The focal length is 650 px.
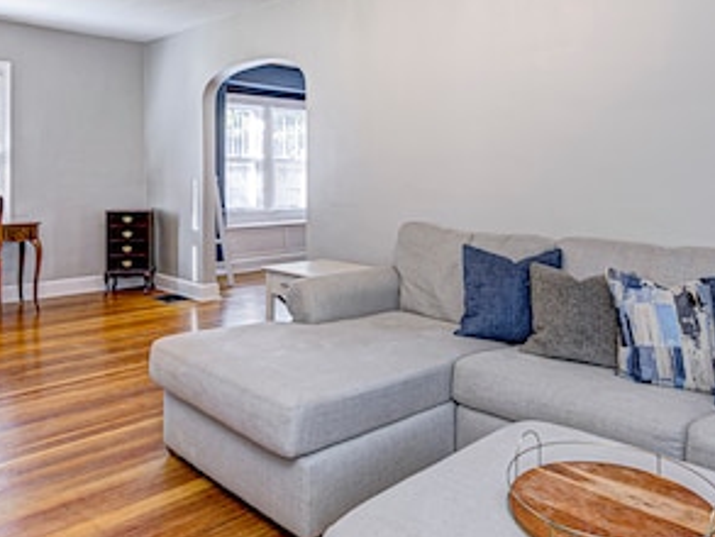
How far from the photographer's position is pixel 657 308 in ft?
7.87

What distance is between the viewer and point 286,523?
2294 millimetres

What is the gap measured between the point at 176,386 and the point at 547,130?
7.15ft

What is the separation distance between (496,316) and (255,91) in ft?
18.6

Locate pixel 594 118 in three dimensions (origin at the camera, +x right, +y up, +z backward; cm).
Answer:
(117, 75, -312)

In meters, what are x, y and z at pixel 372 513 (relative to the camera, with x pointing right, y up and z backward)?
(0.03, -0.53, -1.52)

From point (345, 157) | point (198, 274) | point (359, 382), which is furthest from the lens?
point (198, 274)

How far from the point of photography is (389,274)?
3.52 m

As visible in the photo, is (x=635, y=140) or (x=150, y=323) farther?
(x=150, y=323)

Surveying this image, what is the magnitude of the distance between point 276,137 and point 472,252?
5553 millimetres

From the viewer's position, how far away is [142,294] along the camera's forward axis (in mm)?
6460

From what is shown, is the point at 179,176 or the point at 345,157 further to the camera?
the point at 179,176

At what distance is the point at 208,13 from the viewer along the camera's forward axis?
5320 millimetres

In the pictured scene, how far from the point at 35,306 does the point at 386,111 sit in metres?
3.74

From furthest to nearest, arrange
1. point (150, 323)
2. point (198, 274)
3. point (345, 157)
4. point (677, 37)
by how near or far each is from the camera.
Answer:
point (198, 274)
point (150, 323)
point (345, 157)
point (677, 37)

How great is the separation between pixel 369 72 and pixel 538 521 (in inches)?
131

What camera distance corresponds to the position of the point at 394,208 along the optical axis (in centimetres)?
419

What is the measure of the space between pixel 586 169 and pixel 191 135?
4.05 m

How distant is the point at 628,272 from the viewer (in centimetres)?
272

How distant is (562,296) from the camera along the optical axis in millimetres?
2658

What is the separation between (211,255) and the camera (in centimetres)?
625

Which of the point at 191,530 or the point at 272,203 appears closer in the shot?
the point at 191,530

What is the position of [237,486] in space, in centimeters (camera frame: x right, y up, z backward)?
(-43, -77, -247)
